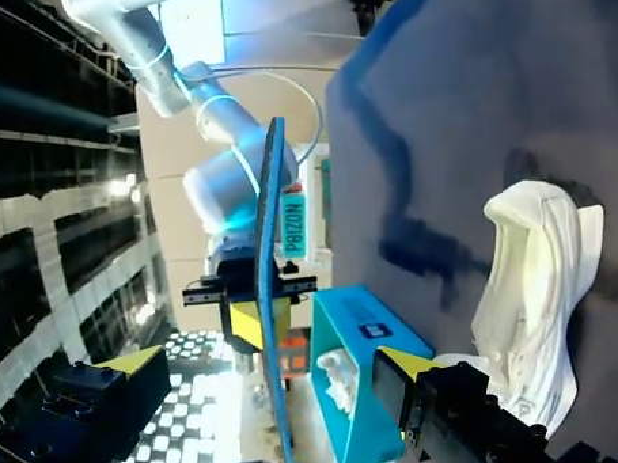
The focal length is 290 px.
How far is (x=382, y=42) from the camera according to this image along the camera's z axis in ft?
1.66

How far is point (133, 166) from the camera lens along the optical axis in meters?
6.13

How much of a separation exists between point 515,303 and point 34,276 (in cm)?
537.7

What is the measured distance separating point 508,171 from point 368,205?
441 millimetres

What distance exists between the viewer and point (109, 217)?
5279 mm

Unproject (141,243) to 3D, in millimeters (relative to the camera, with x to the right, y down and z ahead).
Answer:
(-4123, 279, 6277)

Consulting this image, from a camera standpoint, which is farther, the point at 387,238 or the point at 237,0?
the point at 237,0

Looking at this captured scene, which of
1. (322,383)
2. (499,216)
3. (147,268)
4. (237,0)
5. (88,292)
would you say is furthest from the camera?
(147,268)

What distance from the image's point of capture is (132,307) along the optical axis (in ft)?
19.41

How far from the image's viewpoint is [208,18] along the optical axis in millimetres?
1349

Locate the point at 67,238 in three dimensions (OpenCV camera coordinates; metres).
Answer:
(-4.425, 0.078, 3.928)

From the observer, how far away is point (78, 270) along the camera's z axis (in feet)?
13.76

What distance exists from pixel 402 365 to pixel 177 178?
2275 mm

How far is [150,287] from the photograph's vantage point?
6.63m

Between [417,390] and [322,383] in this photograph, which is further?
[322,383]

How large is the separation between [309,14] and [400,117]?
206.0cm

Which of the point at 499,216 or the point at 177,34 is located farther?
the point at 177,34

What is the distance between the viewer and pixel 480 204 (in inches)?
12.92

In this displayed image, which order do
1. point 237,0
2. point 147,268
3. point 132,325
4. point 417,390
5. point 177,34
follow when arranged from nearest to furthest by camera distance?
point 417,390
point 177,34
point 237,0
point 132,325
point 147,268

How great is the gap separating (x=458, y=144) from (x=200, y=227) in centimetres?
218.6

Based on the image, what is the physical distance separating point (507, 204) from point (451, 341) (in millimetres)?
294

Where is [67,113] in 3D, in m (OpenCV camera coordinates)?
(-4.205, -2.220, 3.448)

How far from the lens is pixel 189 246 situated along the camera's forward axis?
7.512 ft
